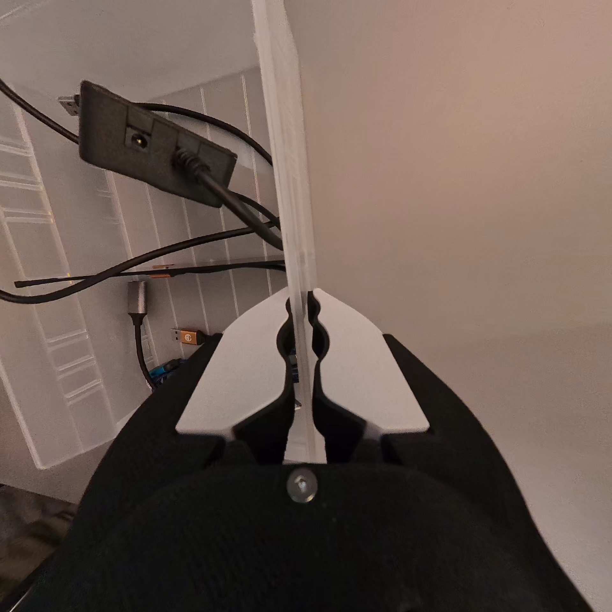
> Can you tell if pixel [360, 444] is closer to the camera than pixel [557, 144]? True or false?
True
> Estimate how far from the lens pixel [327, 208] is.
192 mm
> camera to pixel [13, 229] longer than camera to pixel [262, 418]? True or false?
True
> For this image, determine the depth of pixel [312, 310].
120 mm
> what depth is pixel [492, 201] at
166 mm
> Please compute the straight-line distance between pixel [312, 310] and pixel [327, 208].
105 mm
